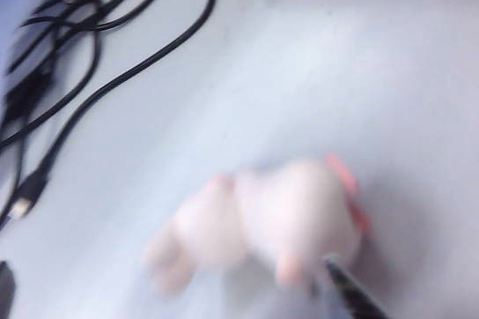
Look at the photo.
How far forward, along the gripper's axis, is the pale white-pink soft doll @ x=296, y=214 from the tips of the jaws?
2.1 centimeters

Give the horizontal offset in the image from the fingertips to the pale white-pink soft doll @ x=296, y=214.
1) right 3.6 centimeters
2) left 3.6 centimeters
1)

